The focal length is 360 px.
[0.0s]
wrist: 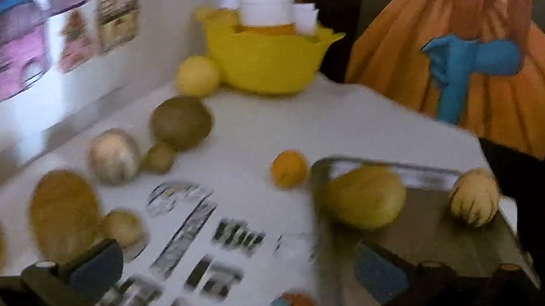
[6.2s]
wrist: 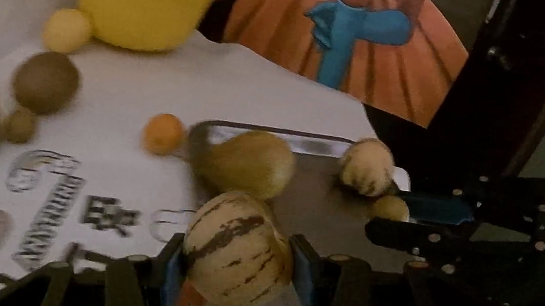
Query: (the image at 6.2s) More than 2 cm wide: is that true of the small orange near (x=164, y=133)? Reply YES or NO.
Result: YES.
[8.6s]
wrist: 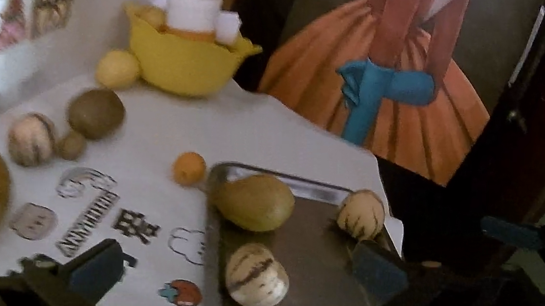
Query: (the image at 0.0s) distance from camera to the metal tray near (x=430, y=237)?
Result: The z-distance from the camera to the metal tray near (x=430, y=237) is 29.3 cm.
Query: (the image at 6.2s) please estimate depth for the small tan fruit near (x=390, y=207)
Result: Measured from the camera, the small tan fruit near (x=390, y=207) is 21.8 cm away.
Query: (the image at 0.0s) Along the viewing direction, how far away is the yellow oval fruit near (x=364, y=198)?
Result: The yellow oval fruit near (x=364, y=198) is at a depth of 27.4 cm.
